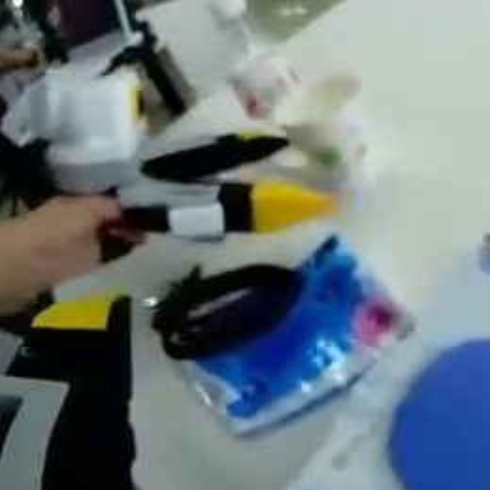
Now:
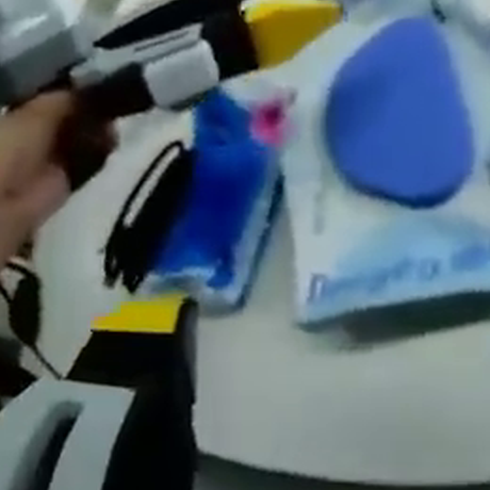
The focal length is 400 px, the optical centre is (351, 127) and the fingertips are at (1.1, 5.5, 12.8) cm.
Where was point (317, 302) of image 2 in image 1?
out of view
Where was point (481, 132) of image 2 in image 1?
out of view
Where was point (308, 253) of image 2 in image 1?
[316, 473]
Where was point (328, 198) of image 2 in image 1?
[364, 445]
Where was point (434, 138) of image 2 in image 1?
[472, 476]
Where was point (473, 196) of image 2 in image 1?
out of view
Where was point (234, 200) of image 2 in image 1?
[301, 357]
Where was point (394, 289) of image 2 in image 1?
out of view
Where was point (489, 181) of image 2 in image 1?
out of view
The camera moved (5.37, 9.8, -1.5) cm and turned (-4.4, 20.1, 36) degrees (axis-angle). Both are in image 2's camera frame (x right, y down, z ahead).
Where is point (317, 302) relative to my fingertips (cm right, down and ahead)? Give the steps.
In image 1: out of view, so can't triangulate
Depth ≈ 14.9 cm
Right of the camera ≈ -1.4 cm
Down from the camera ≈ 7.0 cm
Offset = (right, down, depth) − fingertips = (-1.4, 7.0, 14.9) − (1.1, 5.5, 12.8) = (-2.5, 1.5, 2.1) cm
Between the fingers? no
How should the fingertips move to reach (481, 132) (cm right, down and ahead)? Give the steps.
In image 1: out of view, so can't triangulate
Depth ≈ 17.1 cm
Right of the camera = (x − centre x) × depth / focal length = (481 − 351) × 17.1 / 400 = 5.6 cm
Down from the camera = (y − centre y) × depth / focal length = (132 − 127) × 17.1 / 400 = 0.2 cm
Offset = (right, down, depth) − fingertips = (5.6, 0.2, 17.1) − (1.1, 5.5, 12.8) = (4.5, -5.3, 4.3) cm
Between the fingers? no
